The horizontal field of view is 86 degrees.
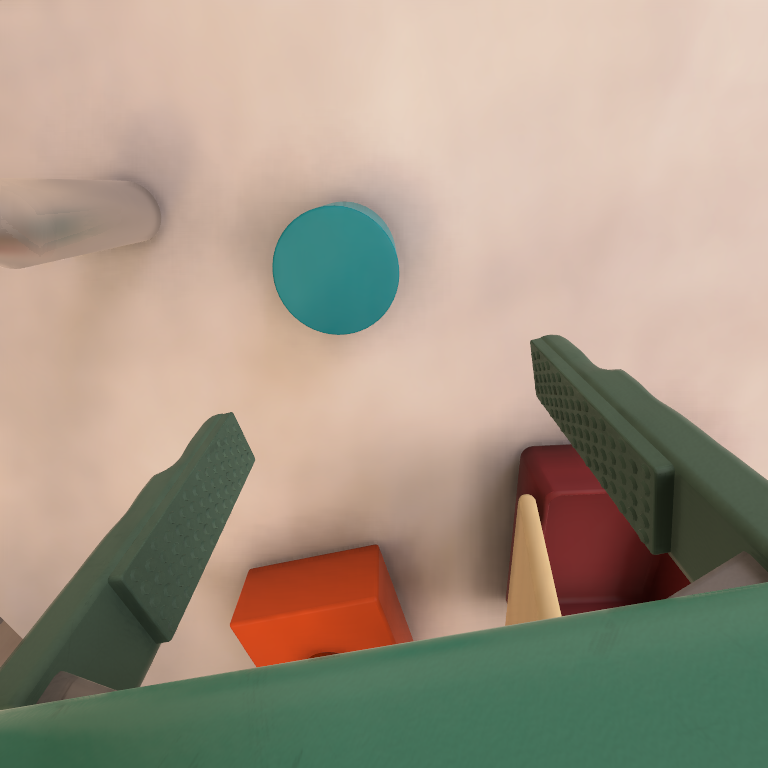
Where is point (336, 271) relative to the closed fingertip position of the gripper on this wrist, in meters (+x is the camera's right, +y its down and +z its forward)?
(-0.021, -0.056, 0.035)

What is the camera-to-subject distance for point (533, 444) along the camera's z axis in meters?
0.285

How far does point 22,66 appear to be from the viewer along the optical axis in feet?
0.636

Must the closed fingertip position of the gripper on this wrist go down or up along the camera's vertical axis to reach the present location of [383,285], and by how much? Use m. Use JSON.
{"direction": "up", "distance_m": 0.051}

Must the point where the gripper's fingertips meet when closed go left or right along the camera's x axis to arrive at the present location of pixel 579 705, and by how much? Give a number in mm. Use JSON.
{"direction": "right", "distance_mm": 17}

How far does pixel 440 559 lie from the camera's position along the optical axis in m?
0.333

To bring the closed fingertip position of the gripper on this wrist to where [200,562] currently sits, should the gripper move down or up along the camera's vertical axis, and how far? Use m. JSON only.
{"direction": "down", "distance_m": 0.040}

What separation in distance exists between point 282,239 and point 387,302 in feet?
0.171

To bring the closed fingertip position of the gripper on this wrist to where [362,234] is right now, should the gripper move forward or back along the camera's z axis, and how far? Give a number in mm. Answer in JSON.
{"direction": "forward", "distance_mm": 28}

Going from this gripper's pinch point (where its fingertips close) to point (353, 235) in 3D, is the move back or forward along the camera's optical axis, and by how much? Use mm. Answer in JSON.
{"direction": "forward", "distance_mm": 28}

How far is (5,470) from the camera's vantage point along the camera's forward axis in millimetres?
294

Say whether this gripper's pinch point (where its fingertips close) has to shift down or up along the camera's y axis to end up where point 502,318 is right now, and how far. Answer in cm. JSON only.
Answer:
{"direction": "up", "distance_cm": 4.6}

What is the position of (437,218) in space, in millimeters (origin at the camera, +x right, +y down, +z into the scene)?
(29, -89, 223)

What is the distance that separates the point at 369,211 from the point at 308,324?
0.208ft

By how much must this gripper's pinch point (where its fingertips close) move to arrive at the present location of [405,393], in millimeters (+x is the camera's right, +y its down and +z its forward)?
(14, -1, 122)

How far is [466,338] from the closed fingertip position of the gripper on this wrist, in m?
0.123

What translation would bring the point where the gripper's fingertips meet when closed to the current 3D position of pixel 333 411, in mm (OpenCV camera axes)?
(-33, 11, 128)

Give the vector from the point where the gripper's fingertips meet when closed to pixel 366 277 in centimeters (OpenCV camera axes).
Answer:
(-0.7, -5.4, 3.6)

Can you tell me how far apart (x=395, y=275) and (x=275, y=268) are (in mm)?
53

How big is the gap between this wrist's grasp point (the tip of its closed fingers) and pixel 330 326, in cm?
6.2
